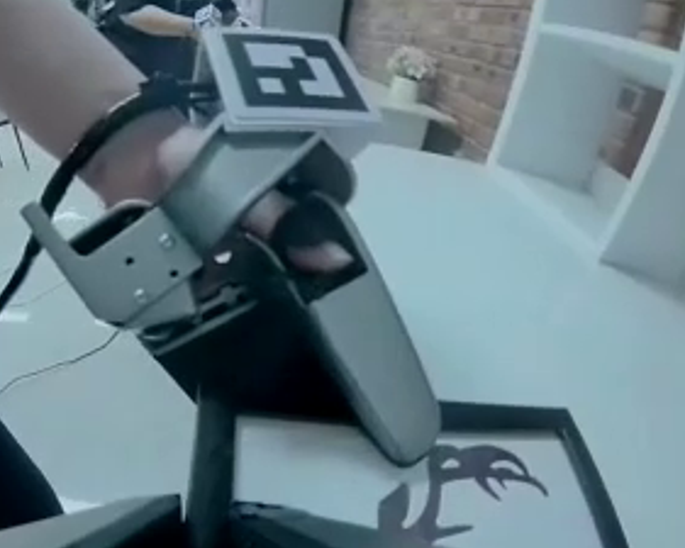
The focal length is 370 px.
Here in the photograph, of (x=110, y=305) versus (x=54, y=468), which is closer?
(x=110, y=305)

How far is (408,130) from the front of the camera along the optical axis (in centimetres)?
126.4

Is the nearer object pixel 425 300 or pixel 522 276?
pixel 425 300

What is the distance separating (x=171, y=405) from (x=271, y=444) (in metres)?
0.95

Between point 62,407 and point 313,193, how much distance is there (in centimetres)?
107.9

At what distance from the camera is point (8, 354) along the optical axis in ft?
2.76

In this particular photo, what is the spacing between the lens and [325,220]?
136mm

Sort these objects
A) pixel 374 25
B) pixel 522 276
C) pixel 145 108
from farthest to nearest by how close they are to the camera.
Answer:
pixel 374 25
pixel 522 276
pixel 145 108

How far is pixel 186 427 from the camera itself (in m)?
0.88

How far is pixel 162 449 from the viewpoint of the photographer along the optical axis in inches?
31.54

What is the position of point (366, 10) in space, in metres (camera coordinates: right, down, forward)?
(0.241, -1.565, 2.085)

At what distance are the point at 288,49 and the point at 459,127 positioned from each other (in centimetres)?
130.6

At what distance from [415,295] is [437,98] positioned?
1368 mm

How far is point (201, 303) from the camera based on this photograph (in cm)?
13.2

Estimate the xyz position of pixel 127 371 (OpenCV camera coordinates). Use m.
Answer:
(-0.636, 0.295, 0.950)

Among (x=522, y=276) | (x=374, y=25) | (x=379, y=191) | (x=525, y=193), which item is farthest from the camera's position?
(x=374, y=25)

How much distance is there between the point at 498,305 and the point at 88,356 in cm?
112.9

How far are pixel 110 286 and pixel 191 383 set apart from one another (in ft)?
0.22

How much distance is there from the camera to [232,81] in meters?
0.12

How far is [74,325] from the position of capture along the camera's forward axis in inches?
40.06

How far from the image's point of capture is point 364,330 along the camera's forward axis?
0.13 meters

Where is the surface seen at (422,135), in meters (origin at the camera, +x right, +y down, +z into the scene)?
(0.285, -0.465, 1.286)

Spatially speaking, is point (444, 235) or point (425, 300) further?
point (444, 235)
